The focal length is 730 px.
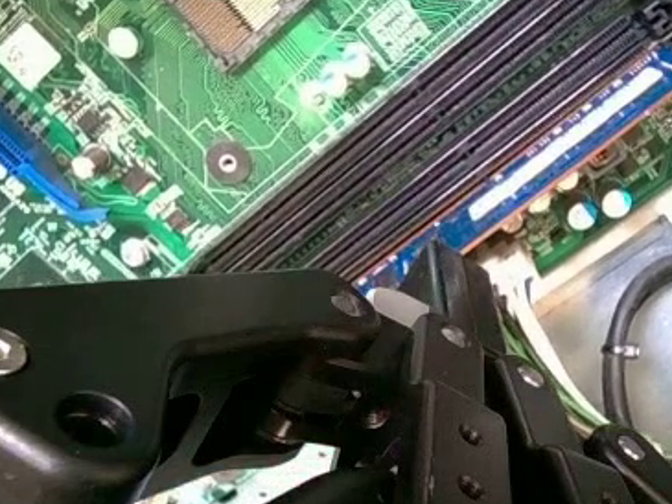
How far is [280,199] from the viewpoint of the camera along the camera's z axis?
19.9cm

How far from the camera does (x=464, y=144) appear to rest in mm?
189

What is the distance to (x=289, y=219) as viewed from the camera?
20.1 centimetres

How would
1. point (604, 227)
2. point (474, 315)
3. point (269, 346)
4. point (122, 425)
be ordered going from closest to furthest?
point (122, 425) → point (269, 346) → point (474, 315) → point (604, 227)

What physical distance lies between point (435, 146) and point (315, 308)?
9.9cm

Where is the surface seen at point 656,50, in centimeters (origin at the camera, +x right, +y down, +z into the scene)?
(7.8, -4.9, 17.3)

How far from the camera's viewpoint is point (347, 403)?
0.368ft

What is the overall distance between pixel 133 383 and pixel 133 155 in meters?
0.134

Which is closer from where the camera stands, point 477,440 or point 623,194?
point 477,440

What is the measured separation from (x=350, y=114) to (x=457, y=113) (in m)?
0.028

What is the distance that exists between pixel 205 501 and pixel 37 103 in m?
0.136

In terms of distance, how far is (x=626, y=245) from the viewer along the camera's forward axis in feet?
0.711

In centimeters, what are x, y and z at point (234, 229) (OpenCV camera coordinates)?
(-2.7, -0.6, 20.3)

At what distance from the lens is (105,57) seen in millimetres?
194

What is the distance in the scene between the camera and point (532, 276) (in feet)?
0.603

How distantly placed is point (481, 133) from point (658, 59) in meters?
0.046

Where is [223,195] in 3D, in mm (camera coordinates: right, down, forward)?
(-30, -15, 206)

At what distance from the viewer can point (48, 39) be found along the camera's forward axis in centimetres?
19.4

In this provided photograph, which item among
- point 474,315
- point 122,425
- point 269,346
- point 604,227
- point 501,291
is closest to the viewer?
point 122,425

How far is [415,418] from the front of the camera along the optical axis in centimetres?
9.3

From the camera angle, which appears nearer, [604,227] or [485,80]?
[485,80]

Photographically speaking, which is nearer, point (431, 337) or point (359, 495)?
point (359, 495)

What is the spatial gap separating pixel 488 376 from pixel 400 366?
0.016m
